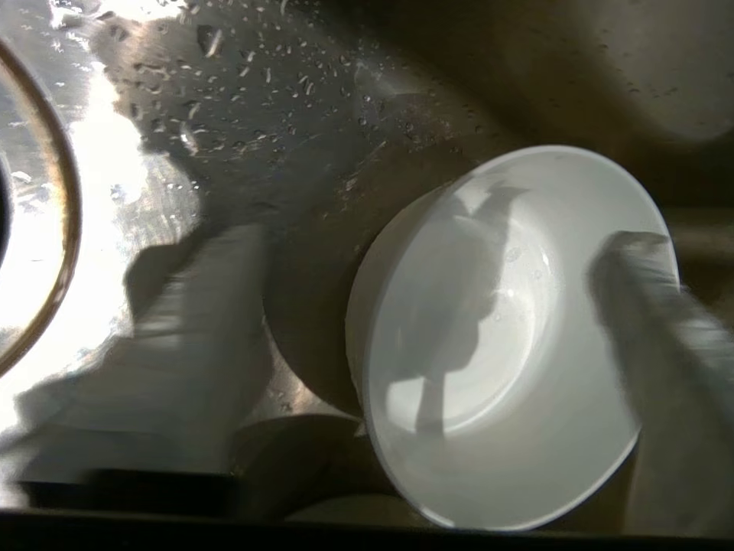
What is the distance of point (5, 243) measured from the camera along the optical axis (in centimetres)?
13.2

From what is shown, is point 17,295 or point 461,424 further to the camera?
point 461,424

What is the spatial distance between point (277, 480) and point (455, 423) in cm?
7.1

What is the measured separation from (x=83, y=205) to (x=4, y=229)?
0.019 m

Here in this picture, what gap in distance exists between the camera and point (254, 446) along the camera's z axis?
0.175 metres

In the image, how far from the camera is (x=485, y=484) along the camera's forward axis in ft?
0.583

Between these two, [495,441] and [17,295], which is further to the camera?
[495,441]

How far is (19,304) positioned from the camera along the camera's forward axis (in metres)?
0.135

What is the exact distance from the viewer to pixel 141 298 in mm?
159

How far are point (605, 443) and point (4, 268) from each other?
7.97 inches

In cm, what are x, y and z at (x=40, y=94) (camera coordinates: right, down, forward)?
(-9.1, -5.1, 14.0)

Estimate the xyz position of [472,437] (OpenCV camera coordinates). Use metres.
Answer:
(0.042, 0.064, 0.193)

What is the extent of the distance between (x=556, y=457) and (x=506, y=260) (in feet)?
0.254

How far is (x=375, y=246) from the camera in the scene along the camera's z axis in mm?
180

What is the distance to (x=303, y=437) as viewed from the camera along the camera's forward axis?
0.177 metres

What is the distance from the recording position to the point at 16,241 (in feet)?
0.435
